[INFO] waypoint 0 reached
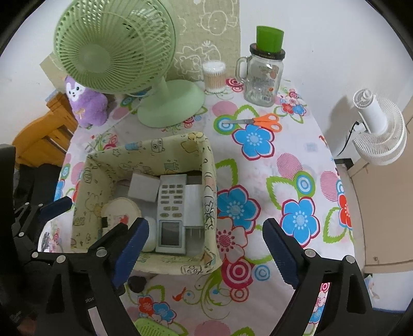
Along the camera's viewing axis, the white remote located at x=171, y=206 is twenty-three centimetres out.
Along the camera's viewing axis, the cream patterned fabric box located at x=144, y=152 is twenty centimetres out.
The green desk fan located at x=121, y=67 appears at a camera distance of sixteen centimetres.
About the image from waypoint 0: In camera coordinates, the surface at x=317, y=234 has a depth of twenty-one centimetres.
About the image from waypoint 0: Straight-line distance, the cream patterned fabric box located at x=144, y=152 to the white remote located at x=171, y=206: nine centimetres.
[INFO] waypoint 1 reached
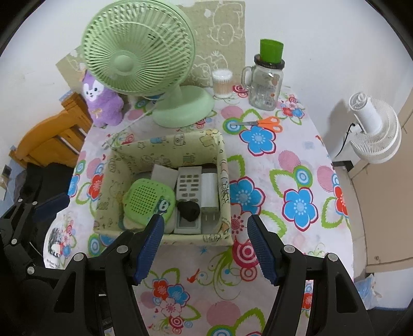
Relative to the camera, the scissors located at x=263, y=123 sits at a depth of thirty-five centimetres.
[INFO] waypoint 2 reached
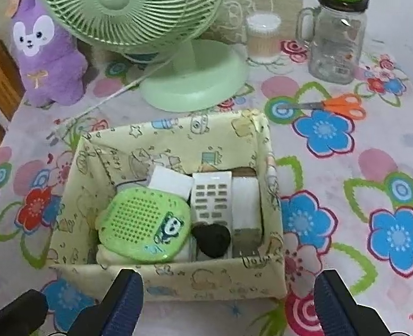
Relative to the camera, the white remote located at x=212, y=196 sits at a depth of thirty-five centimetres.
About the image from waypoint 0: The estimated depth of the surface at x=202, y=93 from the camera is thirty-six centimetres.
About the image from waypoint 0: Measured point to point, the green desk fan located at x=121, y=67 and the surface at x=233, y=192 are twenty-six centimetres apart.
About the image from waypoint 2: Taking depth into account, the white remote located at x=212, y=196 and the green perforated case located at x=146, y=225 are eight centimetres apart.
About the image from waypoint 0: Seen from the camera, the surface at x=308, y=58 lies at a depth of thirty centimetres.
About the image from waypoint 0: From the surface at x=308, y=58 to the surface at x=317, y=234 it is forty-eight centimetres.
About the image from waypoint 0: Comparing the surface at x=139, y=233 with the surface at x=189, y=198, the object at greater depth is the surface at x=189, y=198.
